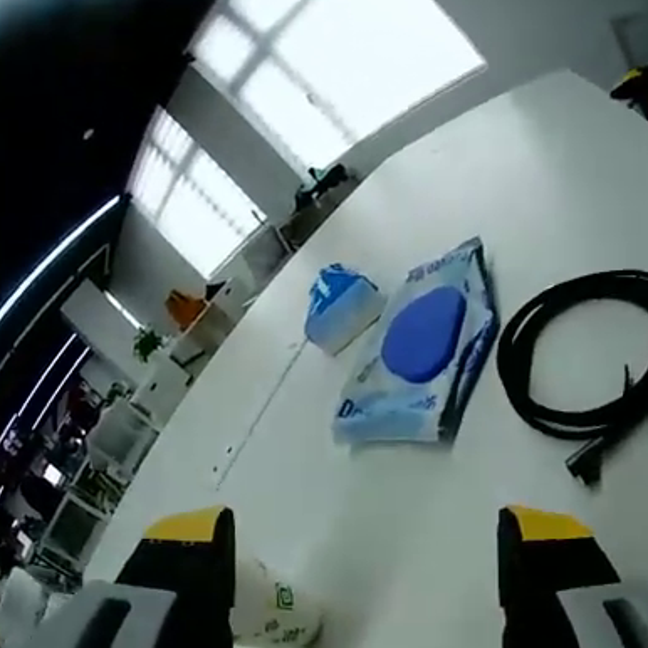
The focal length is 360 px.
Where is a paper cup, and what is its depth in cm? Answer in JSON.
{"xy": [272, 615], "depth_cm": 15.2}
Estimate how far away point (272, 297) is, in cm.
101.0
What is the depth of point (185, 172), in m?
3.045
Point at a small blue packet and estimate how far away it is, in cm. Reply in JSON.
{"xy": [341, 304], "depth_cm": 42.6}
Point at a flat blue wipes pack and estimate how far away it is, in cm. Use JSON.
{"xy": [420, 350], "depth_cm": 30.4}
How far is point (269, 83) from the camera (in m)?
2.087
